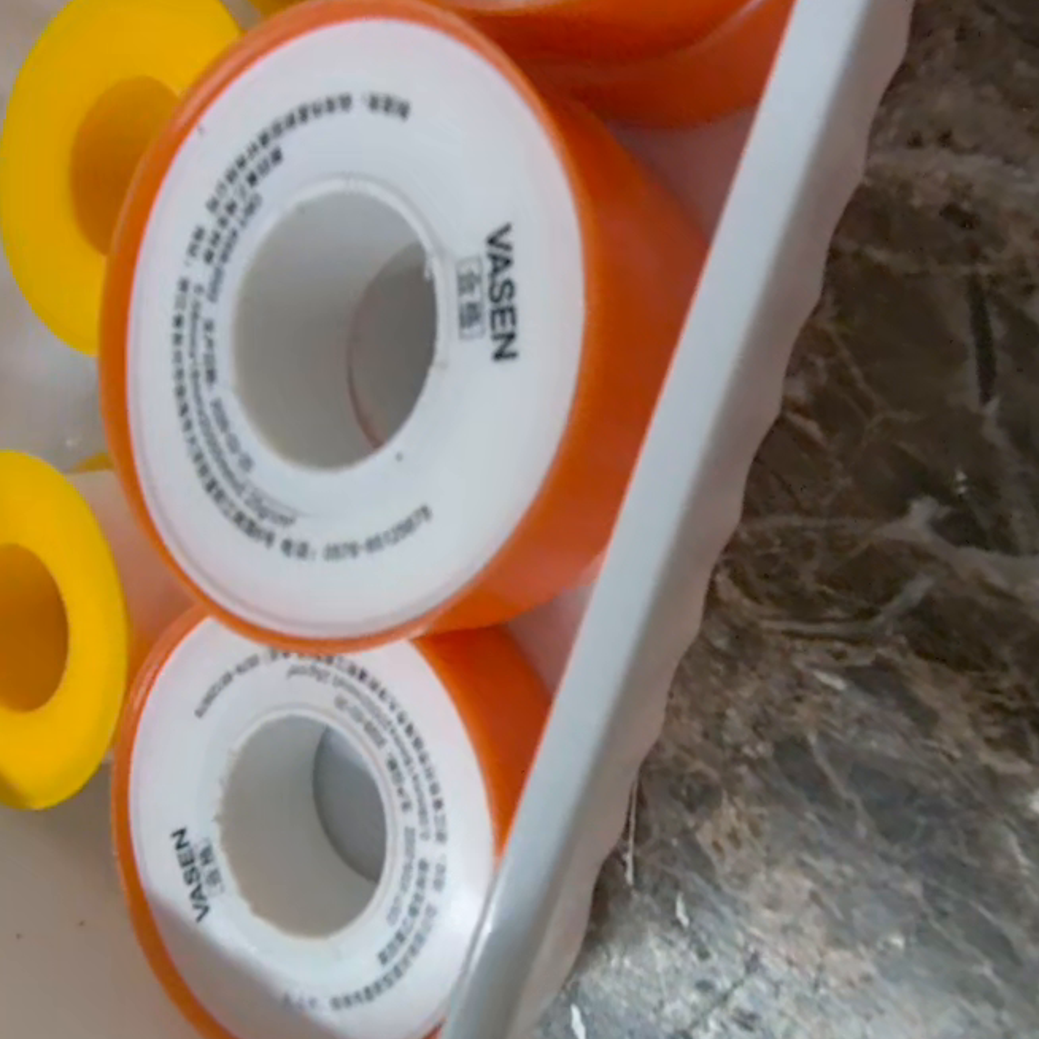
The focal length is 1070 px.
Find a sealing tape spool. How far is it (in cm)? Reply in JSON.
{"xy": [304, 264], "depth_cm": 13.4}
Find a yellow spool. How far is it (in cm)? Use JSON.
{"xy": [145, 26], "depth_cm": 16.8}
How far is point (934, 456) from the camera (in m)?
0.150
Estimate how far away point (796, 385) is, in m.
0.158
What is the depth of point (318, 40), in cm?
12.7
